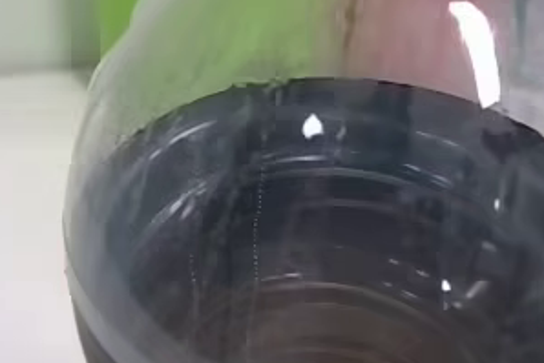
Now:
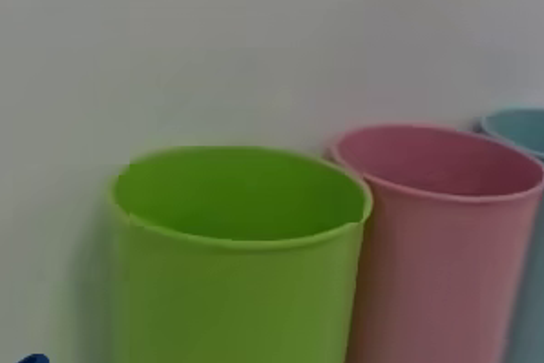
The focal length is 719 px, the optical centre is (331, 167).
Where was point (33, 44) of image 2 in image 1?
out of view
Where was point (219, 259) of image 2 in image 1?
out of view
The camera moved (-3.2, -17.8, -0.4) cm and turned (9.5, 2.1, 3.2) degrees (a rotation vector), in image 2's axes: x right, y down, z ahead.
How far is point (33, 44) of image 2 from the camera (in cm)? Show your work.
Match in image 1: out of view, so can't triangulate
Estimated depth ≈ 43.5 cm
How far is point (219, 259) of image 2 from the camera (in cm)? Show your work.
Match in image 1: out of view, so can't triangulate
Estimated depth ≈ 38.1 cm
